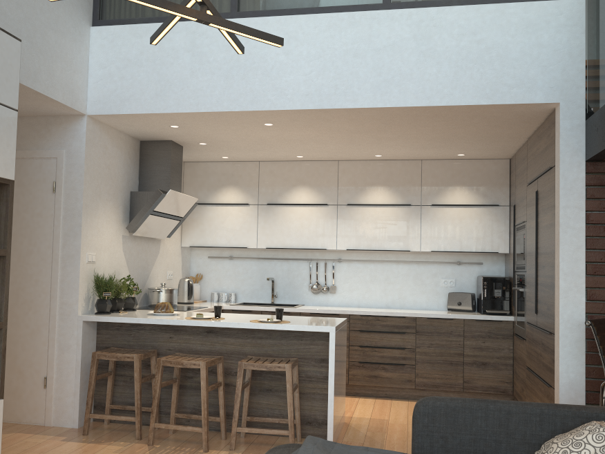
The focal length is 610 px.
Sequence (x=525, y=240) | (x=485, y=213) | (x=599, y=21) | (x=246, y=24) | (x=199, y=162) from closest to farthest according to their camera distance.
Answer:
1. (x=599, y=21)
2. (x=246, y=24)
3. (x=525, y=240)
4. (x=485, y=213)
5. (x=199, y=162)

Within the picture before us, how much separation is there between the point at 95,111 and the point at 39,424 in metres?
2.45

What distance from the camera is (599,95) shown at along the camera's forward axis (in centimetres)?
395

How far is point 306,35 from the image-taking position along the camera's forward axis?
4477 millimetres

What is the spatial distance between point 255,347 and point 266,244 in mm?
2074

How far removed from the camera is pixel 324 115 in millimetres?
4594

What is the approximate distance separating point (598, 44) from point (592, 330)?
1829 mm

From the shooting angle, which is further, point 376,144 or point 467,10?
point 376,144

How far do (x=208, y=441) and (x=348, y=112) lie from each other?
2.52 meters

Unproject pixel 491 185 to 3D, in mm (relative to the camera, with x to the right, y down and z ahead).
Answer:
(1894, -415, 6196)

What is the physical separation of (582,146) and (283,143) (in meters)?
2.58

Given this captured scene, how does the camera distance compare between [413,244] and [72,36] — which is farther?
[413,244]

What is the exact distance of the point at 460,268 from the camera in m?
6.50

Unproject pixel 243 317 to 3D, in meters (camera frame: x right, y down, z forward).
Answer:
(-0.47, 0.72, 4.86)

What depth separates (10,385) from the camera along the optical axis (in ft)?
15.4

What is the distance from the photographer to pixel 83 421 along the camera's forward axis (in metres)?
4.65

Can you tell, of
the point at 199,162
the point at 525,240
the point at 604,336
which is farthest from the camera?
the point at 199,162

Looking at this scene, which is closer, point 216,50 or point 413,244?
point 216,50

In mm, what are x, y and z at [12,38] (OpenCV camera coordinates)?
(-1581, -1026, 3313)

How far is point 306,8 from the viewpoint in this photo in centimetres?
451

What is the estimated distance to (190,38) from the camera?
4.63 metres

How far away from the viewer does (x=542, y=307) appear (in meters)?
4.57

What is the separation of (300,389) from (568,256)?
2084 mm
